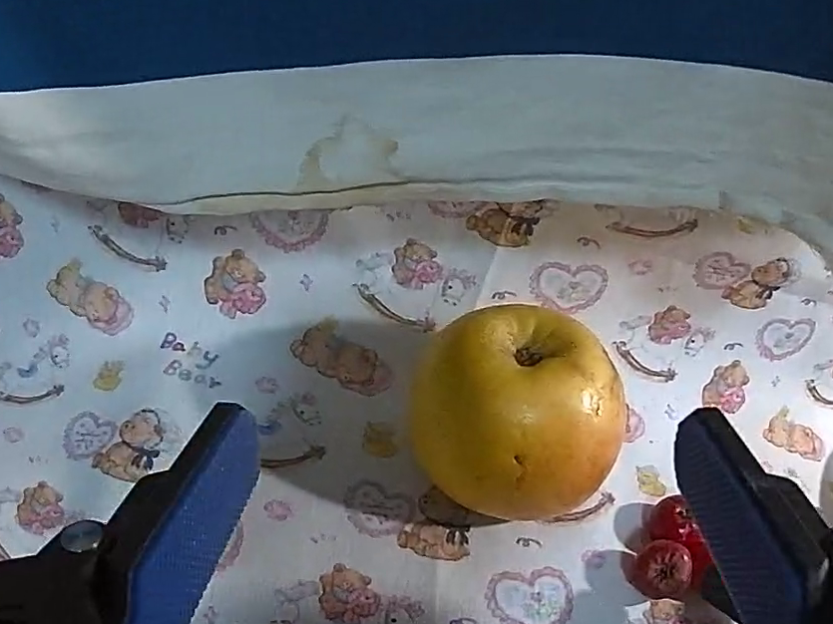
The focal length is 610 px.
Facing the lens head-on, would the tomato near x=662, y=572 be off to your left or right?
left
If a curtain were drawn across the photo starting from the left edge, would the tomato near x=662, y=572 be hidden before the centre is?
no
